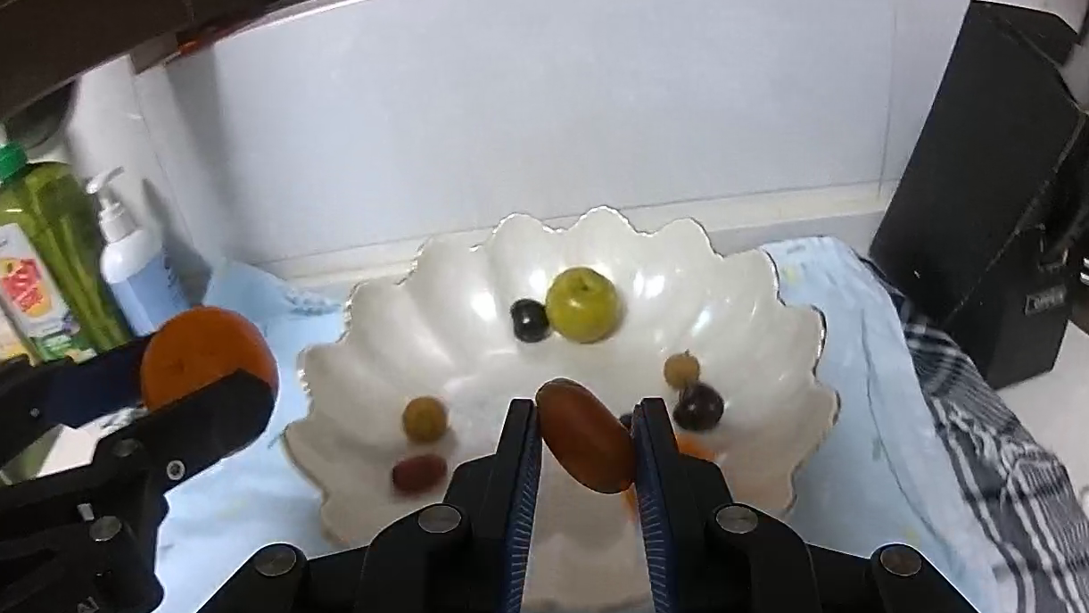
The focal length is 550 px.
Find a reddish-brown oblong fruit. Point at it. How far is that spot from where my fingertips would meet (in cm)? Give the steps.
Where the fingertips would meet: pixel (590, 417), depth ≈ 12.9 cm
Reddish-brown oblong fruit: pixel (586, 436), depth ≈ 11.2 cm
Forward = object depth − fingertip depth = 11.2 − 12.9 = -1.7 cm
Right of the fingertips ≈ -0.1 cm
Down from the fingertips ≈ -0.1 cm
Straight-line distance = √(forward² + right² + down²) = √((-1.7)² + (-0.1)² + (-0.1)²) = 1.7 cm
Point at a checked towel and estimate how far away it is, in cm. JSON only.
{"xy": [1024, 499], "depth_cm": 21.5}
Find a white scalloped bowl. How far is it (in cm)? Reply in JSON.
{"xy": [454, 302], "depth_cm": 37.1}
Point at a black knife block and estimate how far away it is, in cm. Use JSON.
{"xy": [1014, 187], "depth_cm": 23.1}
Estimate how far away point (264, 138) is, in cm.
35.1
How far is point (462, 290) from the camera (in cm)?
37.5
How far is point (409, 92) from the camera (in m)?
0.35
